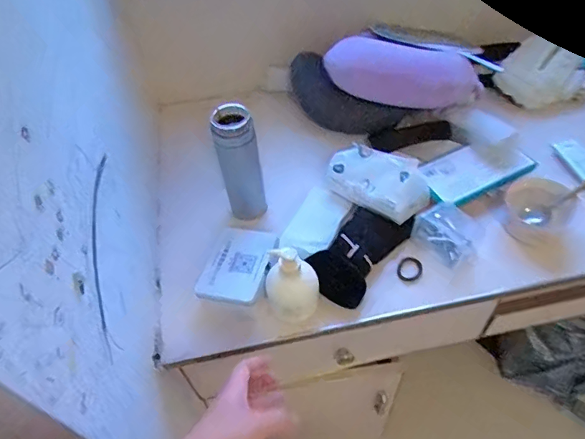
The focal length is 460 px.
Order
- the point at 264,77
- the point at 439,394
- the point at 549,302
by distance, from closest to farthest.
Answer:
the point at 549,302
the point at 264,77
the point at 439,394

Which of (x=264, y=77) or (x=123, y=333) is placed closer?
(x=123, y=333)

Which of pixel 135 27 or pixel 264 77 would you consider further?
pixel 264 77

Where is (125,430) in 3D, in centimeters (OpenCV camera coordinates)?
(-17.7, 22.3, 48.2)

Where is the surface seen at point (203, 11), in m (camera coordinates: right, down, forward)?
(-0.195, -0.457, 1.005)

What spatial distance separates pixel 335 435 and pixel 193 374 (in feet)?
3.090

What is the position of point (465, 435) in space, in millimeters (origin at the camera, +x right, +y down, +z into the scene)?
(523, 654, 1374)

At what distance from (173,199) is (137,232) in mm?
113

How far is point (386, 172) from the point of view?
2.506 ft

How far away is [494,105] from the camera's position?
0.997 metres

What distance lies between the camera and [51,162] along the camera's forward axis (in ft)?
1.414

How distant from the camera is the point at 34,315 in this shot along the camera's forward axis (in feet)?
1.147

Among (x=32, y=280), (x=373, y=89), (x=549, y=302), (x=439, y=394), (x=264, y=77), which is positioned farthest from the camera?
(x=439, y=394)

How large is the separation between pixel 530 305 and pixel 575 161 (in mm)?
290

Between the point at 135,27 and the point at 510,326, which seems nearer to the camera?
the point at 510,326

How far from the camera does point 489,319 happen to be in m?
0.793

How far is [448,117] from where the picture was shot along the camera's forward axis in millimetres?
904

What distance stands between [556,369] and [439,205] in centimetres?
81.9

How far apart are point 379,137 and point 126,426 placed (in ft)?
2.285

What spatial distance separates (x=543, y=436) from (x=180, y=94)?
136.4cm

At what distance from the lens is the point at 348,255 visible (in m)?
0.690

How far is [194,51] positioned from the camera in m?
1.059

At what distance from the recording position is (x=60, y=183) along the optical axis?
1.449ft
